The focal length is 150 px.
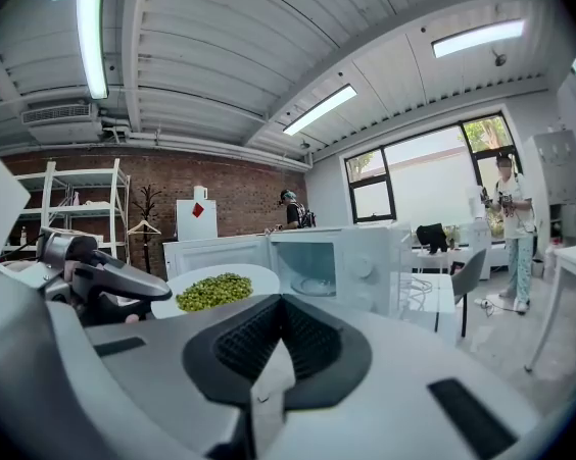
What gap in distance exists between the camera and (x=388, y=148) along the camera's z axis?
7.705ft

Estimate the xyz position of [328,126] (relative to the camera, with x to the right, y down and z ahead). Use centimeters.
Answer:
(73.3, -181.6, 235.9)

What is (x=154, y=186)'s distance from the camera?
1907 millimetres

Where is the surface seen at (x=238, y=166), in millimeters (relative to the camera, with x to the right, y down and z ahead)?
(-956, -1220, 2744)

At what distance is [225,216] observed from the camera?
2.61 metres

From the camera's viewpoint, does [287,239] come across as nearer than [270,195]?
Yes

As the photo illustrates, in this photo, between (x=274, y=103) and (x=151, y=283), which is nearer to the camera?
(x=151, y=283)

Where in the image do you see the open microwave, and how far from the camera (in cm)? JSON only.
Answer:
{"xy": [324, 258], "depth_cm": 67.0}

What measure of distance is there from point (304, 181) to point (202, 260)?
3623mm

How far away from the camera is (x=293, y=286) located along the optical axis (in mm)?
508

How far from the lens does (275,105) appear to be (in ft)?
5.70

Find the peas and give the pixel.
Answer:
(210, 291)

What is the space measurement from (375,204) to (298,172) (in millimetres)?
1899

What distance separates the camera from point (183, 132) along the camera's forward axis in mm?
1996

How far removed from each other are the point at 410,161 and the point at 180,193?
154.35 inches

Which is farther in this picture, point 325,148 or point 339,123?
point 325,148

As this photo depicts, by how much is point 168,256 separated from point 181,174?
2501mm

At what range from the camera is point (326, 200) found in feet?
11.09

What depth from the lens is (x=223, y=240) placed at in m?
0.46
